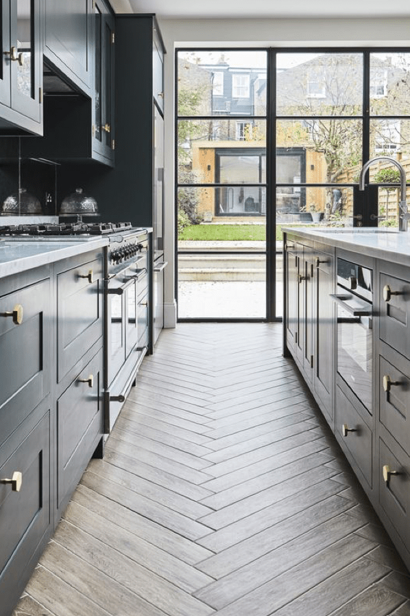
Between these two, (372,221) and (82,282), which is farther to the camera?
(372,221)

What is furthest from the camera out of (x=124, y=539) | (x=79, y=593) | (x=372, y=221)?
(x=372, y=221)

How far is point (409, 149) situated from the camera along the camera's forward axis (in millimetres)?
6088

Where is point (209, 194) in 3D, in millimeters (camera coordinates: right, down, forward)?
(41, -1053, 6161)

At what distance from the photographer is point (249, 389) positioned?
371cm

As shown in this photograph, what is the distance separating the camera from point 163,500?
2.20 m

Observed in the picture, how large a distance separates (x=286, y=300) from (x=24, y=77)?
2.46m

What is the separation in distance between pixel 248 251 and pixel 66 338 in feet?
14.4

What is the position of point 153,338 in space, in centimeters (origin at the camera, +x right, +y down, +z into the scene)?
(-36, 22, 474)

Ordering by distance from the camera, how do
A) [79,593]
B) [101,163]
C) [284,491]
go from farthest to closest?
1. [101,163]
2. [284,491]
3. [79,593]

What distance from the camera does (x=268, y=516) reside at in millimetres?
2071

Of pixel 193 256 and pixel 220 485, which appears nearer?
pixel 220 485

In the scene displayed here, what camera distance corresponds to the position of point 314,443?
9.12 feet

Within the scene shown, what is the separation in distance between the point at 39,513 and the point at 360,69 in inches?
214

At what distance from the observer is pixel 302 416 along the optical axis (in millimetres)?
3185

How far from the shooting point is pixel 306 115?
608cm

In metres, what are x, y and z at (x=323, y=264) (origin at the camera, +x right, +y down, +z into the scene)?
(0.51, -0.19, 2.89)

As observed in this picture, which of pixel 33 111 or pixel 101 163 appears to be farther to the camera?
pixel 101 163

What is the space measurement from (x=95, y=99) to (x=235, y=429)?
7.37 feet

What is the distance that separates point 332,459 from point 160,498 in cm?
75

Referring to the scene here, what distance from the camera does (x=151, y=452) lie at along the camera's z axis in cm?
267

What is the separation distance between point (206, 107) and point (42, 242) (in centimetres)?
429

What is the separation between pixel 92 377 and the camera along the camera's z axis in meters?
2.41
